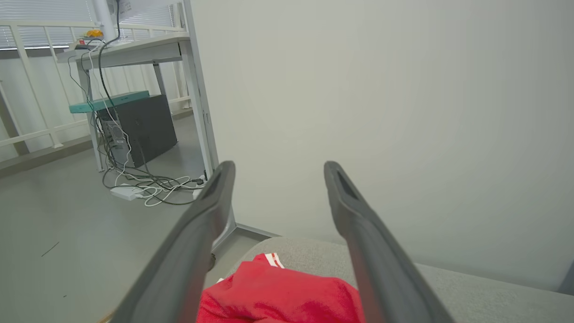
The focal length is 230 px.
**Which one is deeper in the image, the surface at (x=61, y=248) or the dark computer tower at (x=140, y=126)?
[A] the surface at (x=61, y=248)
[B] the dark computer tower at (x=140, y=126)**
[B]

**How far is it from the surface at (x=103, y=225) over to the surface at (x=61, y=248)?
[A] 18 cm
[B] 37 cm**
[A]

**Between the surface at (x=140, y=110) and the surface at (x=298, y=177), which is nearer the lens?
[A] the surface at (x=298, y=177)
[B] the surface at (x=140, y=110)**
[A]

